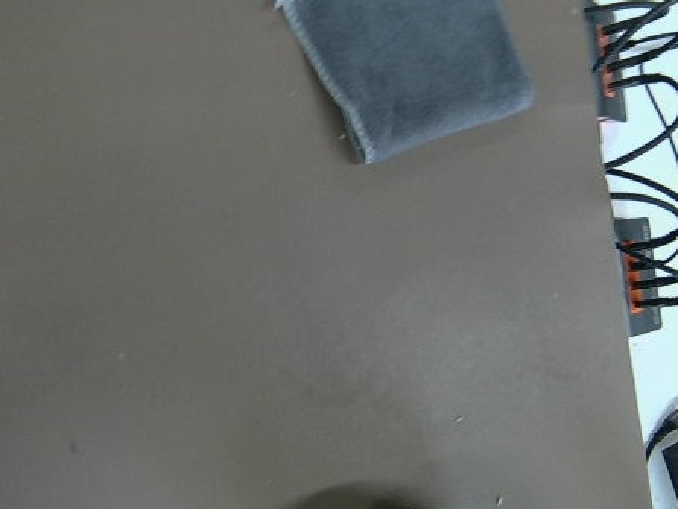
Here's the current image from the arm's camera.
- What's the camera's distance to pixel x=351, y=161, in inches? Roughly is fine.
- 16 in
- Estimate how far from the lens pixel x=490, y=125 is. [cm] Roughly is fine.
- 44 cm
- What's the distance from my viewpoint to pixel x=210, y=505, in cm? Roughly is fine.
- 37 cm
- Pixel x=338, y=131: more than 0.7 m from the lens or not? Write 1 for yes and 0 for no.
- 0
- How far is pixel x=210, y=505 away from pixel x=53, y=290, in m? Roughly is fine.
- 0.14 m
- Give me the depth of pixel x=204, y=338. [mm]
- 373 mm
